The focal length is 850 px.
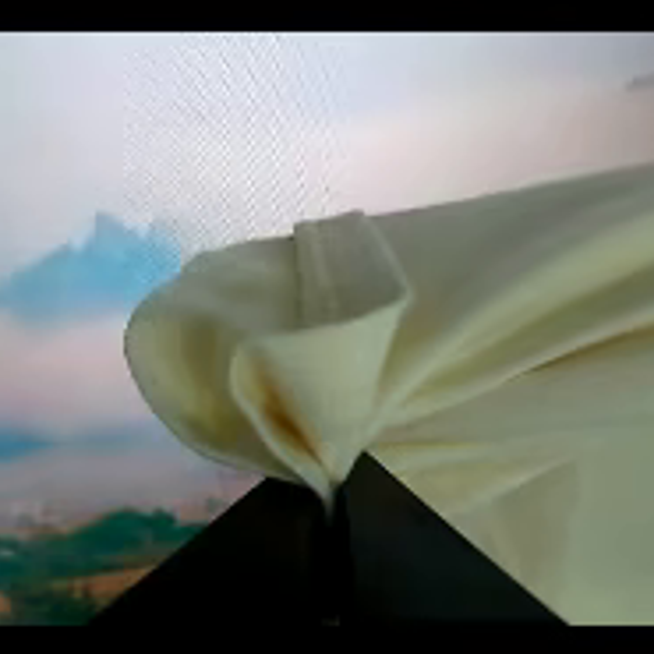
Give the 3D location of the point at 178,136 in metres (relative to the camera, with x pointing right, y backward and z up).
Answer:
(-0.047, -0.268, 0.060)

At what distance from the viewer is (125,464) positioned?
0.309m

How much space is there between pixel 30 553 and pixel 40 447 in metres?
0.046

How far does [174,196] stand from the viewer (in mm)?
275

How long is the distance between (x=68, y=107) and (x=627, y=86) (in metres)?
0.177

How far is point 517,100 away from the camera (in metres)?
0.273

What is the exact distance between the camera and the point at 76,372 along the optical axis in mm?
295

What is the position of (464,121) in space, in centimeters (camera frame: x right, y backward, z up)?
(4.4, -27.4, 6.6)

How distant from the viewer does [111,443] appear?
1.003 ft

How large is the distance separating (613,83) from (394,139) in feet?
0.238

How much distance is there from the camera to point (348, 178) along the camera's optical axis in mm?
277

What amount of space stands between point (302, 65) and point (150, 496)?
163mm

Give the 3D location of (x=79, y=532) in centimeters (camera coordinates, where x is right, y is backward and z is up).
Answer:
(-9.3, -31.8, -7.7)

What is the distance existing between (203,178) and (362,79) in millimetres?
59

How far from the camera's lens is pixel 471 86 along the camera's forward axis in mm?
271

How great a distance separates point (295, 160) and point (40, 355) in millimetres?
110

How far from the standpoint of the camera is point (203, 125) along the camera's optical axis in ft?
0.879

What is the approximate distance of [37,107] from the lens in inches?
10.36
